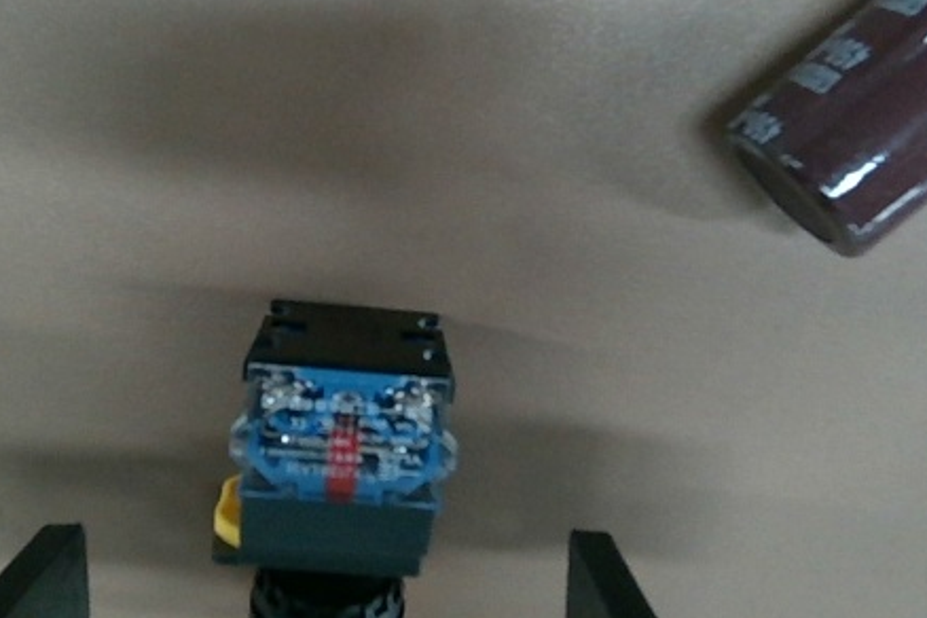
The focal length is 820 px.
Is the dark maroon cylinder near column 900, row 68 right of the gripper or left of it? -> Pretty sure it's right.
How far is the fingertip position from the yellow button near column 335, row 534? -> Close to 28 millimeters.
